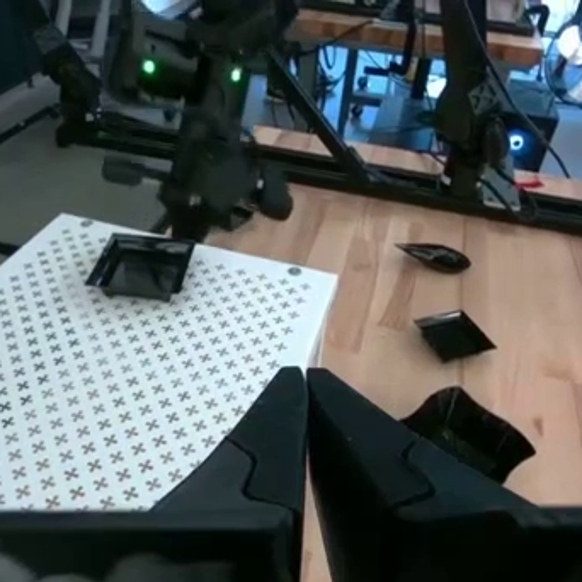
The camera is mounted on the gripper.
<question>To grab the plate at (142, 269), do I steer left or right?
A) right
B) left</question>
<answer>B) left</answer>
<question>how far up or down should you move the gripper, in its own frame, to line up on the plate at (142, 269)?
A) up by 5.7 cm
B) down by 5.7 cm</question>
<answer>B) down by 5.7 cm</answer>
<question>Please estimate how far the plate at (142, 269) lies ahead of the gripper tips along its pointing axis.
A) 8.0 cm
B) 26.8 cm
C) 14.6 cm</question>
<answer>B) 26.8 cm</answer>
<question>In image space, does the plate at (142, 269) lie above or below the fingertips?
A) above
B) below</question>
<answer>A) above</answer>
